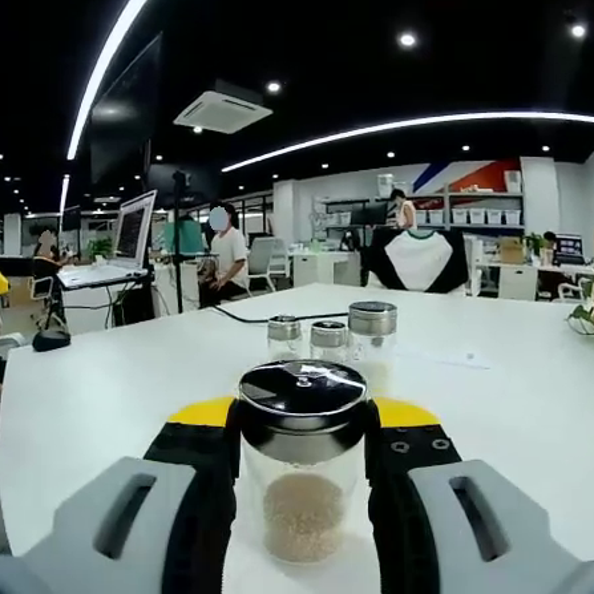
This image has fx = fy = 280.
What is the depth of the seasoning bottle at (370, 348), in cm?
29.8
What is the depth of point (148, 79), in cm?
56.3
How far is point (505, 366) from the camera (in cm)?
34.7
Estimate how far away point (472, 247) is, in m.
2.106
